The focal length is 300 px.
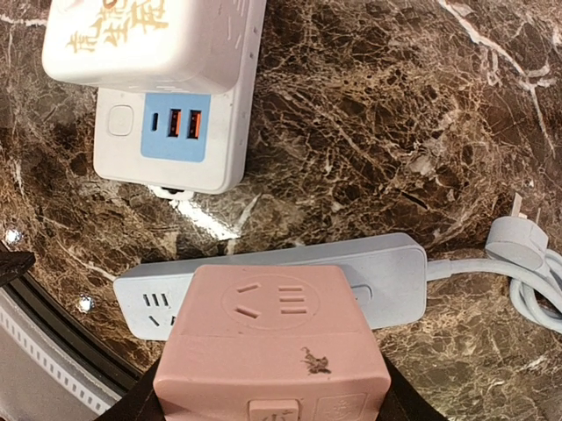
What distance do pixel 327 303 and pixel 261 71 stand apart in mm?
117

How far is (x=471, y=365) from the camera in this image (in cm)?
16.8

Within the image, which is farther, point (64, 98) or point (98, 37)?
point (64, 98)

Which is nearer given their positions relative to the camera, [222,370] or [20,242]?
[222,370]

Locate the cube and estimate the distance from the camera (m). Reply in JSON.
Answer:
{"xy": [273, 341], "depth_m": 0.074}

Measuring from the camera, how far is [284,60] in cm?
14.2

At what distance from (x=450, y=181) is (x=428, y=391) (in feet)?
0.386

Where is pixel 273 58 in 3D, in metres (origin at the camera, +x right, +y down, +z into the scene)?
(0.000, -0.079, 0.143)

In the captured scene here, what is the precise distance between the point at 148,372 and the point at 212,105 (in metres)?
0.105

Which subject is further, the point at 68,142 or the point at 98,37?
the point at 68,142

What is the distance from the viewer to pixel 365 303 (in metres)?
0.138

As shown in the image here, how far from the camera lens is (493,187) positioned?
0.140m

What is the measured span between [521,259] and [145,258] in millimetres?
223

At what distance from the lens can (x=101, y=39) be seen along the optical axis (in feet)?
0.213

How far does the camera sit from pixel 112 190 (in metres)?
0.174

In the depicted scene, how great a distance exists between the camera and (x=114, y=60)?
0.067m

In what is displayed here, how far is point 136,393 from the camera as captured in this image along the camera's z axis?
2.67 inches

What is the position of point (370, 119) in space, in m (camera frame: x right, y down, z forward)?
(0.050, -0.047, 0.143)
